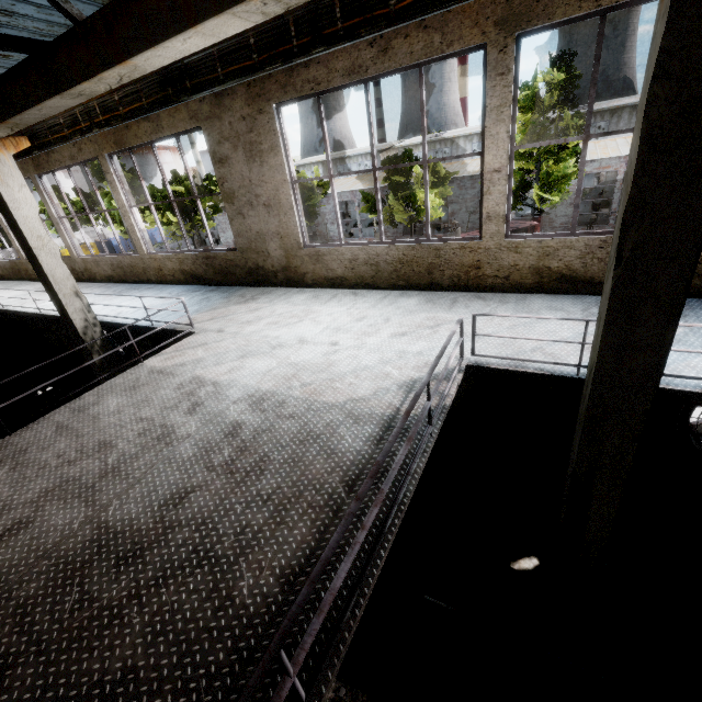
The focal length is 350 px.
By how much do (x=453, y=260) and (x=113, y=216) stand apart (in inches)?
1567

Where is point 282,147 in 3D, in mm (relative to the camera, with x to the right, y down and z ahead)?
(-1335, -3963, 6836)

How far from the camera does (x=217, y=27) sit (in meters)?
3.46

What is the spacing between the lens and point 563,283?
5676 millimetres

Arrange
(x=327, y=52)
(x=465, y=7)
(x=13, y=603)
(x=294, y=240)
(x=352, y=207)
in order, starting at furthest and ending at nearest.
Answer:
(x=352, y=207) → (x=294, y=240) → (x=327, y=52) → (x=465, y=7) → (x=13, y=603)

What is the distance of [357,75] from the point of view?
562 centimetres

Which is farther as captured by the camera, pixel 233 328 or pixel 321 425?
pixel 233 328

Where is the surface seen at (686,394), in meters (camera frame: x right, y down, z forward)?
(3.25, 0.42, 3.41)

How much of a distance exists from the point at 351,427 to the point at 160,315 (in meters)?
6.37

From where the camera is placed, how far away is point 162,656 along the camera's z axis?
207 cm

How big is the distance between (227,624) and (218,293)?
790cm

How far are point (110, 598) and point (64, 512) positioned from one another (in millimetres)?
1223

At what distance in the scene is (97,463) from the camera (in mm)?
3719

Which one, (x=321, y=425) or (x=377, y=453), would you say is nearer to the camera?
(x=377, y=453)

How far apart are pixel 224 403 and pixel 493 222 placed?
496cm

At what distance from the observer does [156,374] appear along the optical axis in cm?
538

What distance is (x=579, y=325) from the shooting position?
4801 millimetres

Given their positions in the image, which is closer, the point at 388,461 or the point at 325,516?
the point at 325,516

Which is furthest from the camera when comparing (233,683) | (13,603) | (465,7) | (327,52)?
(327,52)

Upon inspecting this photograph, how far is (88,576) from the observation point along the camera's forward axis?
259 centimetres

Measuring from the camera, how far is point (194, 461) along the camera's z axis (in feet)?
11.6

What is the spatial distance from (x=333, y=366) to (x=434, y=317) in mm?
2001

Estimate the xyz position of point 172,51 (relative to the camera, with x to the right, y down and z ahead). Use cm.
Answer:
(-195, -328, 383)
